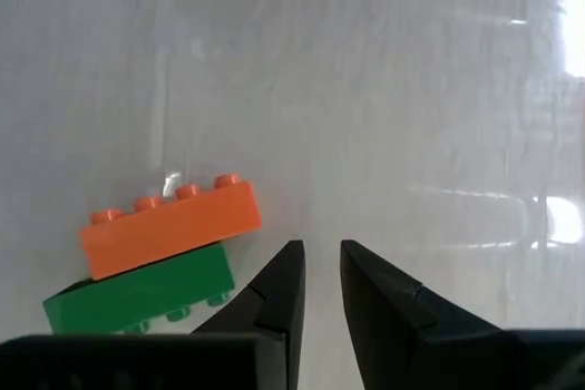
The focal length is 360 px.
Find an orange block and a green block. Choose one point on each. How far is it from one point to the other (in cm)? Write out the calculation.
Orange block: pixel (169, 227), depth ≈ 13.7 cm
Green block: pixel (143, 294), depth ≈ 13.3 cm
Difference across the image ≈ 2.6 cm
Depth difference = 13.7 - 13.3 = 0.4 cm
Straight-line distance = sqrt(difference across the image^2 + depth difference^2) = sqrt(2.6^2 + 0.4^2) = 2.6 cm
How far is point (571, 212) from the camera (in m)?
0.224
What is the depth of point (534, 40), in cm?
22.5
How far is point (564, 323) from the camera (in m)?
0.217
